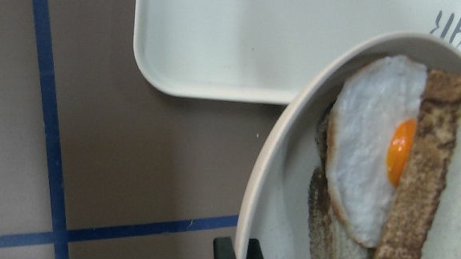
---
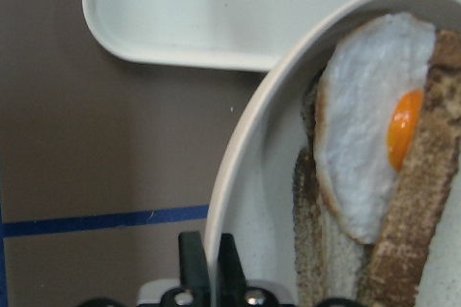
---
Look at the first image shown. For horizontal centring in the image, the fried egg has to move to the left.
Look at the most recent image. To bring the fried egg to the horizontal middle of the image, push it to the left.
